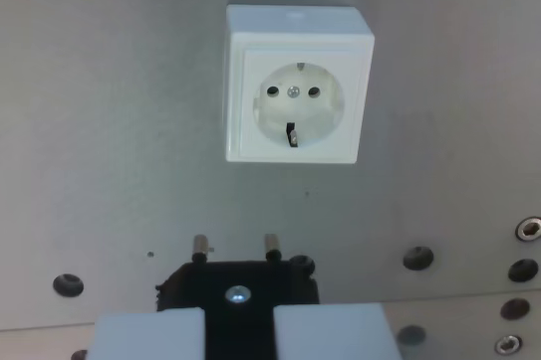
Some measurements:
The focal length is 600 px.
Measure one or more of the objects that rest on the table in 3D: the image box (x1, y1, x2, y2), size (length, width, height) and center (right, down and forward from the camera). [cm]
1. white power socket: [225, 5, 375, 163], [6.1, 5.6, 5.7], [0.9, -4.6, 27.3] cm

